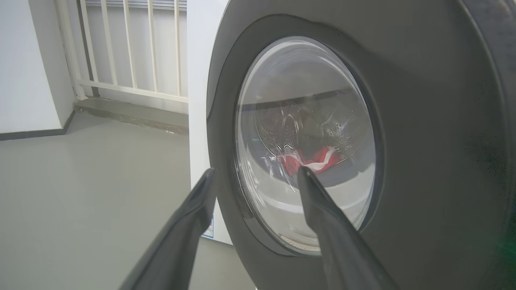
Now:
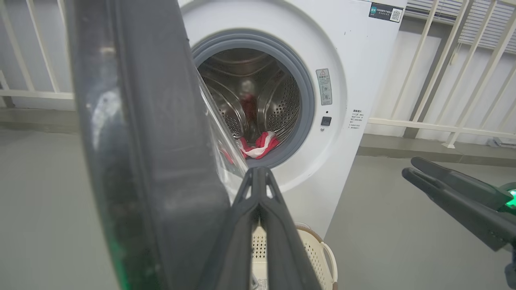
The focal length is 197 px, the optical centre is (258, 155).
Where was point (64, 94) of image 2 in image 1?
[140, 90]
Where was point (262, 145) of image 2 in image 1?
[321, 160]
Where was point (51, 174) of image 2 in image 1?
[119, 157]
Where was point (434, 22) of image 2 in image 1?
out of view
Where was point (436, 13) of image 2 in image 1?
out of view
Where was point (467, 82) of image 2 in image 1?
out of view
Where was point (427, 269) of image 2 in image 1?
out of view
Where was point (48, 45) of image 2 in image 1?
[134, 47]
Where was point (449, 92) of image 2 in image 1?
out of view
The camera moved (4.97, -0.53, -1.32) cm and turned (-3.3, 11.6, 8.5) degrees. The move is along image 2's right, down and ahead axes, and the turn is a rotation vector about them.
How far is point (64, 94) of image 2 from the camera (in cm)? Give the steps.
In image 1: (140, 90)
Lens distortion: too large to triangulate
Depth ~ 127.7 cm
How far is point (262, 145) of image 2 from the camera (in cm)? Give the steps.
In image 1: (321, 160)
Lens distortion: small
Corrected for the turn = (321, 160) rotated by (3.3, -11.6, -8.5) degrees = (279, 143)
Parallax in x = 279 - 262 = 17 px
Pixels from centre = 279 - 258 = 21 px
Depth = (focal length * move right - pixels from centre * move ahead) / parallax = (197 * 4.97 - 21 * (-1.32)) / 17 = (979.09 - (-27.72)) / 17 = 1006.81 / 17 = 59.2 cm
